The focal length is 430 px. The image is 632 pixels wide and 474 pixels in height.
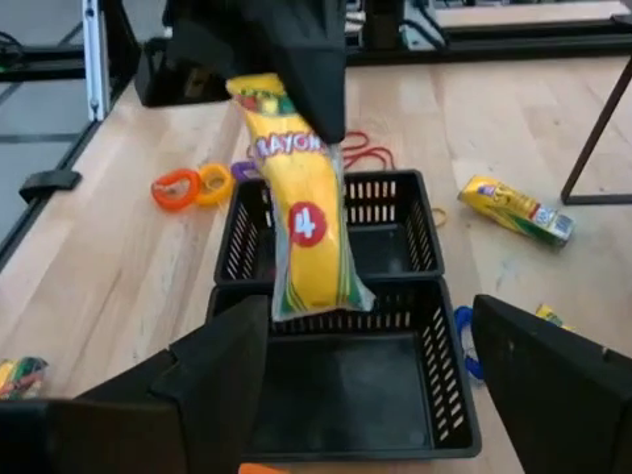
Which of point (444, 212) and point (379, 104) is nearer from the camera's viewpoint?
point (444, 212)

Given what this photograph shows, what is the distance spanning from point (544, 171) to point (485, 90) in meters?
0.160

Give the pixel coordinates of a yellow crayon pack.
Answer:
[299,225]

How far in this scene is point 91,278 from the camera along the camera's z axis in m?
0.374

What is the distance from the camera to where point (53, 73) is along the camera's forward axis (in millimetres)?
623

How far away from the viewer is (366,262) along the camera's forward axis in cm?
35.7

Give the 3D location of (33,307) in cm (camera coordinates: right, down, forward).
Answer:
(-23.6, 5.9, 35.9)

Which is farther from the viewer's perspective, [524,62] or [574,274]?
[524,62]

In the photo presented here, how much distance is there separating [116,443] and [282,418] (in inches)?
9.93

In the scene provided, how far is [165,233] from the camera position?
0.404 metres

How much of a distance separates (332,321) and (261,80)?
0.197 metres

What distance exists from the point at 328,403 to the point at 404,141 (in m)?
0.299

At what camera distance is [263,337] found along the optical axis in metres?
0.099

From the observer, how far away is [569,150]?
0.434m

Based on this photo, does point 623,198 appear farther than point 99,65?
No

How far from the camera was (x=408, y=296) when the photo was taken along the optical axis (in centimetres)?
28.9

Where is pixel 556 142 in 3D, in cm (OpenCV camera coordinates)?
(25.6, -10.0, 44.4)

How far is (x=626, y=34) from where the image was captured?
0.554 meters
